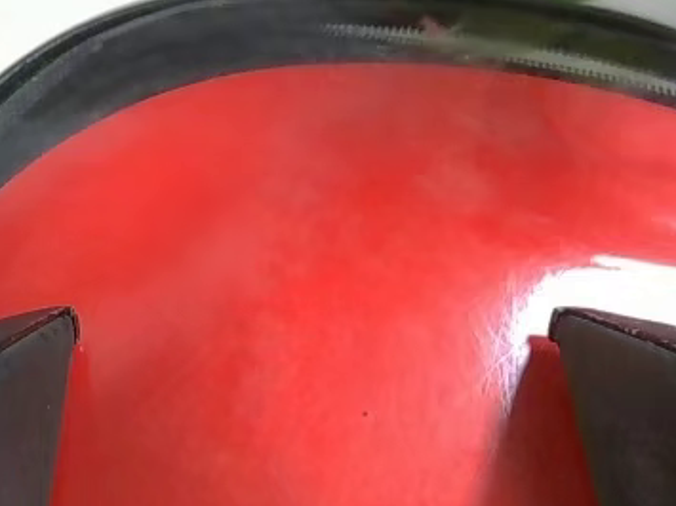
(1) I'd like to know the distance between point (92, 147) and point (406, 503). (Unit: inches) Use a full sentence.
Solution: The actual distance between point (92, 147) and point (406, 503) is close to 3.1in.
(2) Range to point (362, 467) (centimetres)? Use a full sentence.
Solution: In this image, the depth of point (362, 467) is roughly 9.9cm.
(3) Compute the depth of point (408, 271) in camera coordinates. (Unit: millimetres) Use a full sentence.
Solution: From the lens, point (408, 271) is about 119mm away.
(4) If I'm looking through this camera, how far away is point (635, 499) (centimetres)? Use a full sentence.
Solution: In camera coordinates, point (635, 499) has a depth of 8.6cm.
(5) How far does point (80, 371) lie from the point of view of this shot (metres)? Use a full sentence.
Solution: Looking through the camera, point (80, 371) is about 0.103m away.
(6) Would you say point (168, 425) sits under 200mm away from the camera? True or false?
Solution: True
